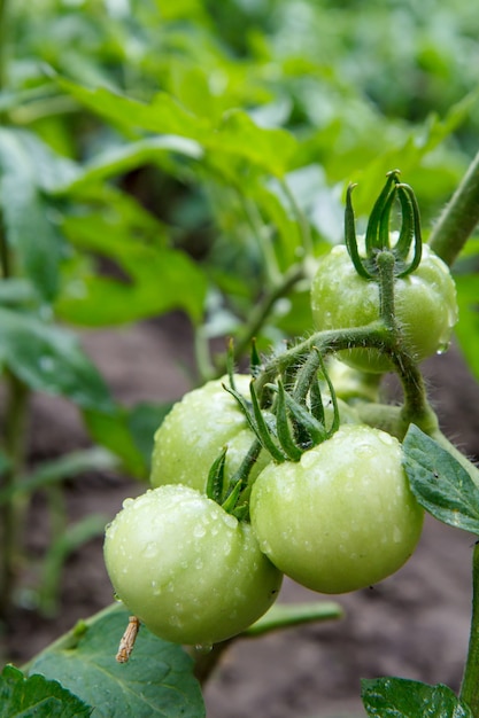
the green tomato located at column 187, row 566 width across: 5.5 centimetres
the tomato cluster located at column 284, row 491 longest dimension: 14.5 centimetres
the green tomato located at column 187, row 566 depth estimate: 40.6 centimetres
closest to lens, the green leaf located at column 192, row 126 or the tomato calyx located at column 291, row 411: the tomato calyx
